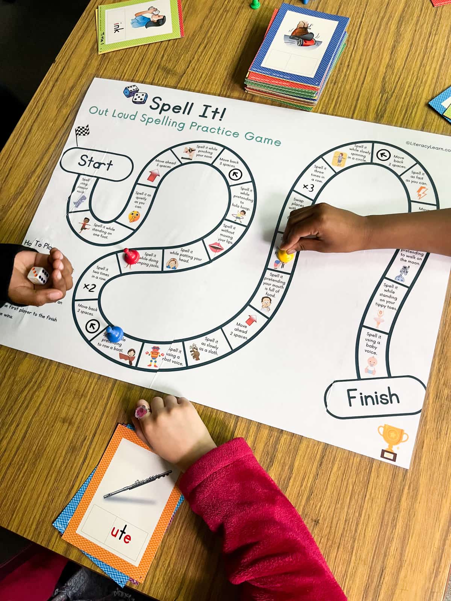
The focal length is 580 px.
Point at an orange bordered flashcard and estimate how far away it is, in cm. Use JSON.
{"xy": [127, 509], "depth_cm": 50.3}
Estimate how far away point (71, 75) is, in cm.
67.6
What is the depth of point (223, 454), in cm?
49.3
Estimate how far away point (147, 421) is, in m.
0.517
